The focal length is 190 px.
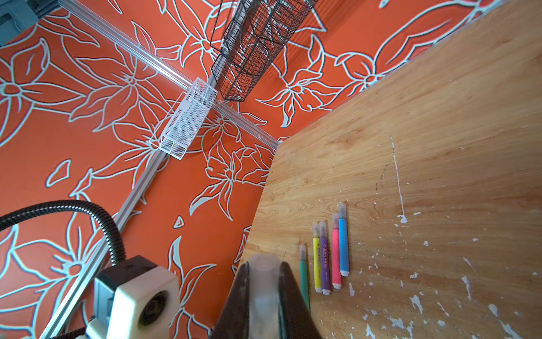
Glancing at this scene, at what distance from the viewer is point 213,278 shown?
0.70 meters

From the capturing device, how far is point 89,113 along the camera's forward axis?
2.080 feet

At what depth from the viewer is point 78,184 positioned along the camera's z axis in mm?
578

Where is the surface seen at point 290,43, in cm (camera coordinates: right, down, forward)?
(7.5, -32.5, 54.9)

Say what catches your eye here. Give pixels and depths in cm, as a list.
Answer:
- cap (264, 283): 8.0 cm

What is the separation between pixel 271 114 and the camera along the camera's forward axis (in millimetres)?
818

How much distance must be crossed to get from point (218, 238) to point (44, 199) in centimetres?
51.8

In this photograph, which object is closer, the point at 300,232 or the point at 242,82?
the point at 300,232

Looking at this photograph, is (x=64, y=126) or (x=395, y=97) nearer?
(x=395, y=97)

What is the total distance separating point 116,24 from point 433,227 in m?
1.06

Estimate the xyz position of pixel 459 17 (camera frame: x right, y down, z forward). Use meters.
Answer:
(0.400, -0.281, 0.388)

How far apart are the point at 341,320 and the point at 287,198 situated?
13.82 inches

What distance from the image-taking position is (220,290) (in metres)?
0.70

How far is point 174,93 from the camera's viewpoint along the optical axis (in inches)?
31.27

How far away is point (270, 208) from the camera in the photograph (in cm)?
70.0

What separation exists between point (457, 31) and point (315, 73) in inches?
12.36

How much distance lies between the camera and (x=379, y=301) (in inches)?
11.09

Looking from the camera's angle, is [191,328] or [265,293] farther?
[191,328]
